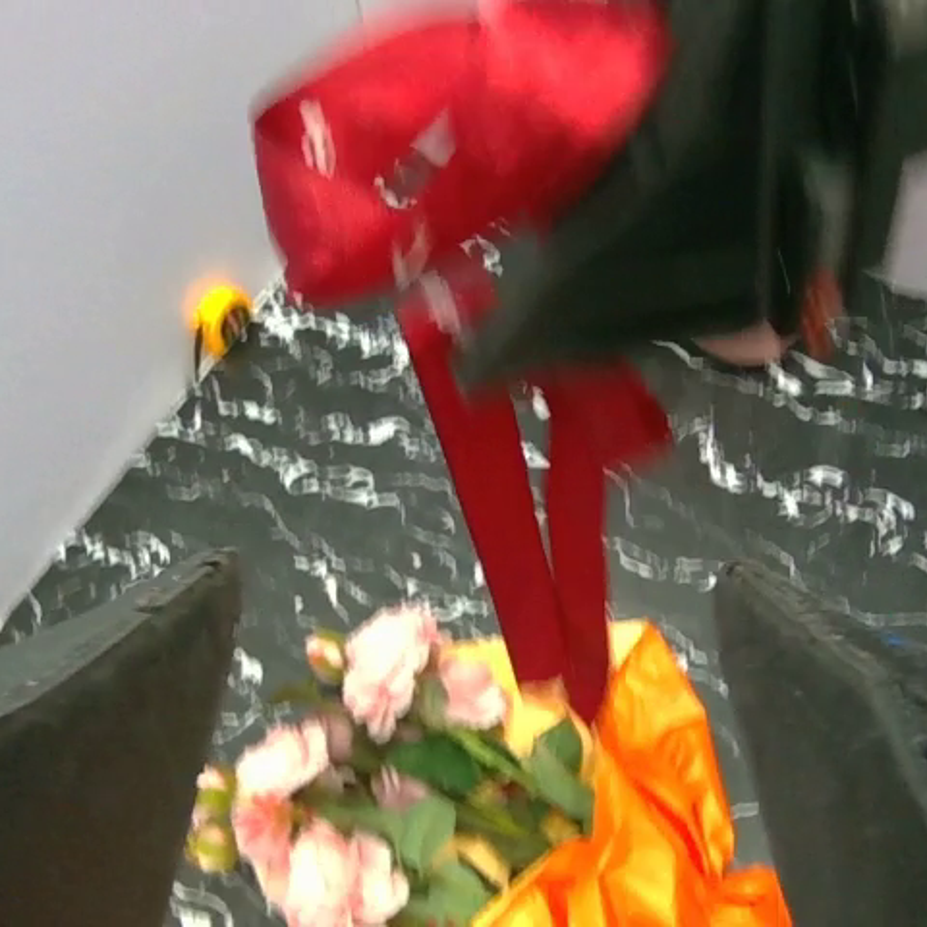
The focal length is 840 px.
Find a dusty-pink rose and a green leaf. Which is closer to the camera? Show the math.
Dusty-pink rose: pixel (282, 761), depth ≈ 44.4 cm
Green leaf: pixel (431, 758), depth ≈ 49.5 cm
Comparison: 44.4 < 49.5
Closer: dusty-pink rose
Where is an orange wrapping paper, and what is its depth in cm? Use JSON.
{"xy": [636, 877], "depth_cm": 41.2}
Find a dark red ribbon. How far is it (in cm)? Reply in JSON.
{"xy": [516, 107], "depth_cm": 14.0}
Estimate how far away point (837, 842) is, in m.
0.099
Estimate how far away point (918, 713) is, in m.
0.081
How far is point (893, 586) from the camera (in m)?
0.584
